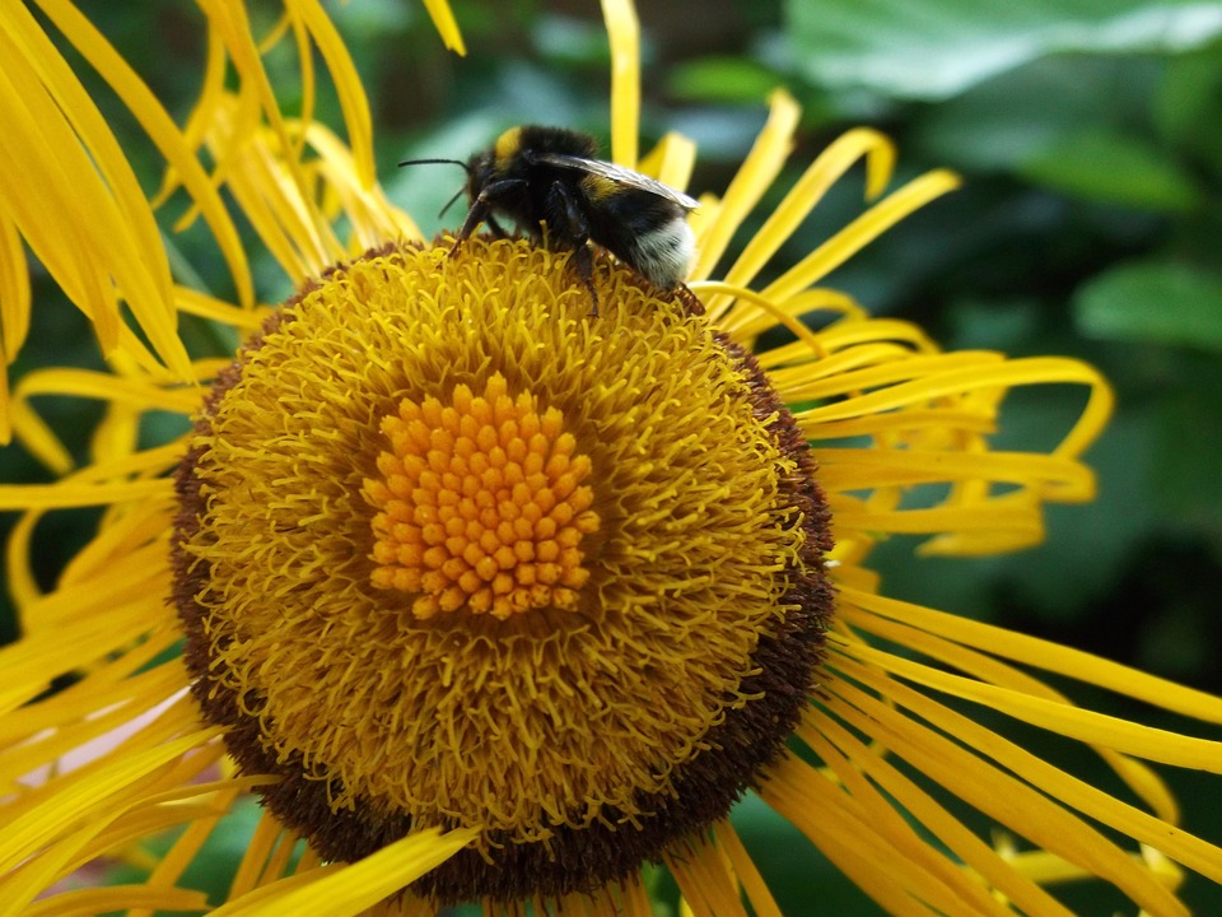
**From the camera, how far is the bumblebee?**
105 millimetres

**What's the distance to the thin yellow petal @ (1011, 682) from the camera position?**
105 millimetres

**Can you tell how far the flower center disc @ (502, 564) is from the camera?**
95 millimetres

